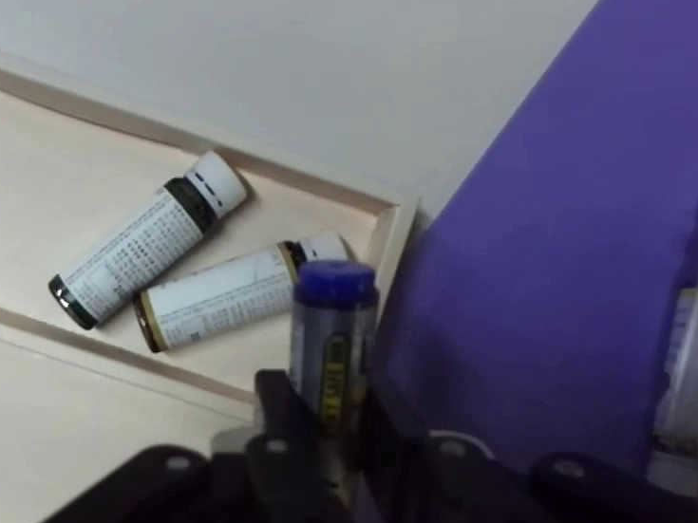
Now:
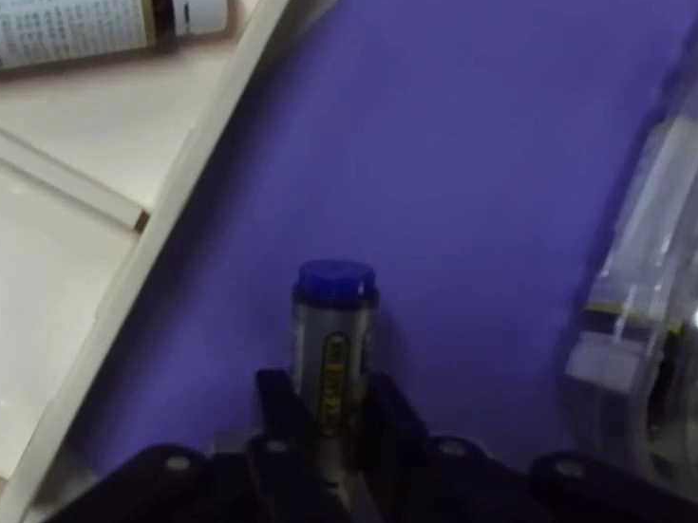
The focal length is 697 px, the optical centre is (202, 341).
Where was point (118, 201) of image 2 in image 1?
hidden
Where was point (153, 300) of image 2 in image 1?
hidden
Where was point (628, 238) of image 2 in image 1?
[677, 381]
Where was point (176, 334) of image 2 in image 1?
hidden
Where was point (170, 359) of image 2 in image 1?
hidden
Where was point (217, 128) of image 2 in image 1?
hidden
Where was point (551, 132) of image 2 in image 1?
[602, 298]
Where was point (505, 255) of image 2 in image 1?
[584, 395]
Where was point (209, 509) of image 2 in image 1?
on the gripper
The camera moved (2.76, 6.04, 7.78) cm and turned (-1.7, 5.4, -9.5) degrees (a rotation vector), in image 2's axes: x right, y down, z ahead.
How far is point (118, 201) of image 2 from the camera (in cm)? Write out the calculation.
Same point in image 1: hidden, so can't triangulate
Depth: about 19.2 cm
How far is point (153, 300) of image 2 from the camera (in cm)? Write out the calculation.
Same point in image 1: hidden, so can't triangulate
Depth: about 20.1 cm
